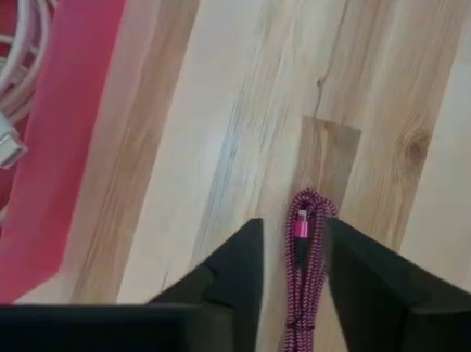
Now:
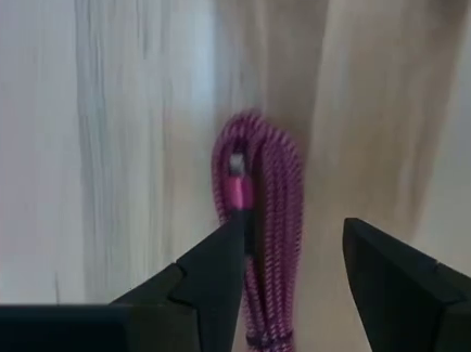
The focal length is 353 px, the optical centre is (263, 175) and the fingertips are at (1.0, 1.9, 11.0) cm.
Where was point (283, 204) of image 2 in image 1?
[323, 239]
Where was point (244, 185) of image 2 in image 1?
[305, 226]
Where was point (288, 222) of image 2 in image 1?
[324, 250]
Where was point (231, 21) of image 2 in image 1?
[308, 145]
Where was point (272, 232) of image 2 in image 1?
[314, 255]
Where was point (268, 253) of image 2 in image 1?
[310, 268]
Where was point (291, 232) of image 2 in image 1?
[325, 255]
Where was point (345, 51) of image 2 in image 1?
[364, 168]
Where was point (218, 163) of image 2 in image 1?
[291, 214]
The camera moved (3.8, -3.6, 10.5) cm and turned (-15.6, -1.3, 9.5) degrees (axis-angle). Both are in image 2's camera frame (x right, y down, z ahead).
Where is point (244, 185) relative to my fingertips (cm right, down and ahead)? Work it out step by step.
Same point in image 1: (305, 226)
Lens distortion: small
Corrected for the turn = (305, 226) rotated by (15.6, 1.3, -9.5) degrees = (313, 121)
Parallax in x = 313 - 244 = 69 px
Pixels from centre = 313 - 263 = 50 px
Depth = (focal length * move right - pixels from centre * move ahead) / parallax = (353 * 3.8 - 50 * 10.5) / 69 = (1341.4 - 525) / 69 = 816.4 / 69 = 11.8 cm
Right of the camera = (x - centre x) * depth / focal length = (244 - 263) * 11.8 / 353 = -0.6 cm
Down from the camera = (y - centre y) * depth / focal length = (185 - 175) * 11.8 / 353 = 0.3 cm
From the fingertips = (right, down, depth) - fingertips = (-0.6, 0.3, 11.8) - (1.0, 1.9, 11.0) = (-1.6, -1.6, 0.8) cm
Between the fingers? maybe
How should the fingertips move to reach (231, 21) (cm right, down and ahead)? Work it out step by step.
Same point in image 1: (308, 145)
Lens distortion: small
Corrected for the turn = (308, 145) rotated by (15.6, 1.3, -9.5) degrees = (305, 35)
Parallax in x = 305 - 231 = 74 px
Pixels from centre = 305 - 263 = 42 px
Depth = (focal length * move right - pixels from centre * move ahead) / parallax = (353 * 3.8 - 42 * 10.5) / 74 = (1341.4 - 441) / 74 = 900.4 / 74 = 12.2 cm
Right of the camera = (x - centre x) * depth / focal length = (231 - 263) * 12.2 / 353 = -1.1 cm
Down from the camera = (y - centre y) * depth / focal length = (21 - 175) * 12.2 / 353 = -5.3 cm
From the fingertips = (right, down, depth) - fingertips = (-1.1, -5.3, 12.2) - (1.0, 1.9, 11.0) = (-2.1, -7.2, 1.2) cm
Between the fingers? no
